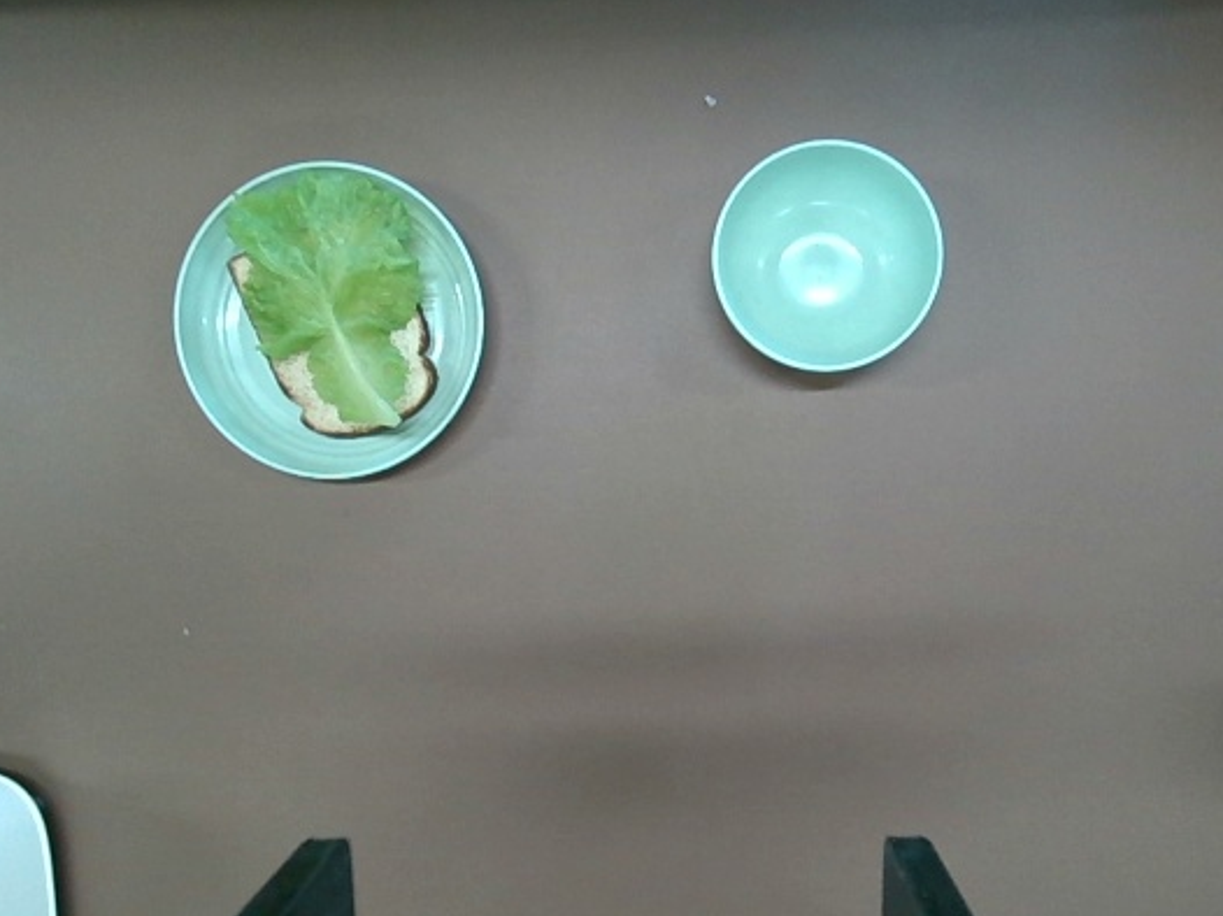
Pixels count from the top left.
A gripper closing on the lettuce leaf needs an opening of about 11 centimeters.
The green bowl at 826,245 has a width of 14 centimeters.
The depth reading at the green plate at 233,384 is 58 centimeters.
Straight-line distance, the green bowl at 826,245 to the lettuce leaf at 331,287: 31 centimeters.
